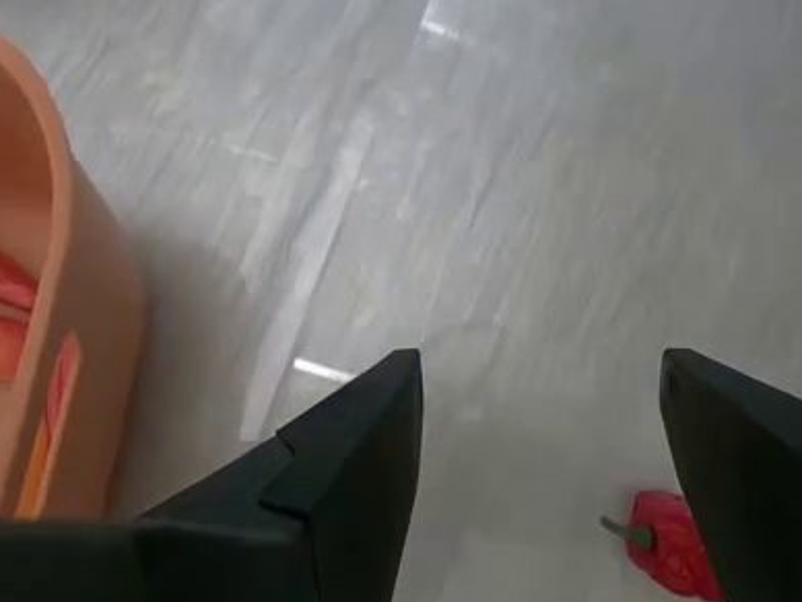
Please say whether the orange bin at (87, 289) appears left or right of the small red pepper at (671, 541) in the photo.

left

The small red pepper at (671, 541) doesn't move. Which direction in the frame, up or down, does the orange bin at (87, 289) have to travel to reach it?

down

Would the fingertips stop short of the small red pepper at (671, 541) with the gripper advancing 6 centimeters? Reply YES or NO.

NO

